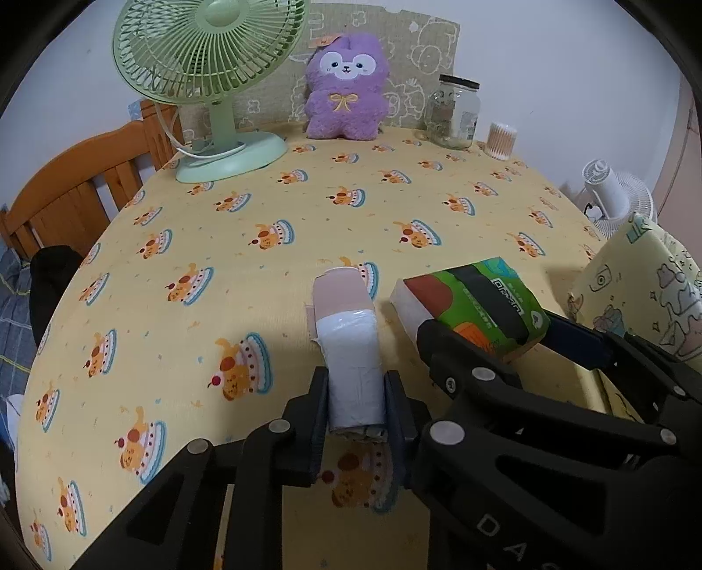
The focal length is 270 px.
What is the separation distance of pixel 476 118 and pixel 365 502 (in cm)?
54.0

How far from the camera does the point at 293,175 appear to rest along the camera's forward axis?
27.9 centimetres

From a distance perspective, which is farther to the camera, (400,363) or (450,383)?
(400,363)

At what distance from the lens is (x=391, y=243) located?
0.20 metres

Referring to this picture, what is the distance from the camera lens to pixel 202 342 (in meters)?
0.14

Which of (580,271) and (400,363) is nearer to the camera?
(400,363)

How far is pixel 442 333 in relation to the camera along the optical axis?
0.10m

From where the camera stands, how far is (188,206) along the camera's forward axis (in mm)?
237

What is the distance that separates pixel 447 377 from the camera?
83mm

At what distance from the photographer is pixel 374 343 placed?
0.12 m

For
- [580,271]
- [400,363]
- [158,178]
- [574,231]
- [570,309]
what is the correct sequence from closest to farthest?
1. [400,363]
2. [570,309]
3. [580,271]
4. [574,231]
5. [158,178]

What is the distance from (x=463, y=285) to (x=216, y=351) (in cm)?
13.3

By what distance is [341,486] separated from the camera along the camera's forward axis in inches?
3.85

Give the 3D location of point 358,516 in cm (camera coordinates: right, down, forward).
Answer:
(0.2, 8.8, 8.9)

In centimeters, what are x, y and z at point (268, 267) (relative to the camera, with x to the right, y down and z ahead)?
(-5.9, -2.7, 17.9)

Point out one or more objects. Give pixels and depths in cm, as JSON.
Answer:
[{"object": "yellow tablecloth", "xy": [306, 210], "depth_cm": 22.7}]

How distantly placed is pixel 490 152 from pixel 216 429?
0.57m

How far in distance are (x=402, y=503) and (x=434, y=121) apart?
0.52 metres
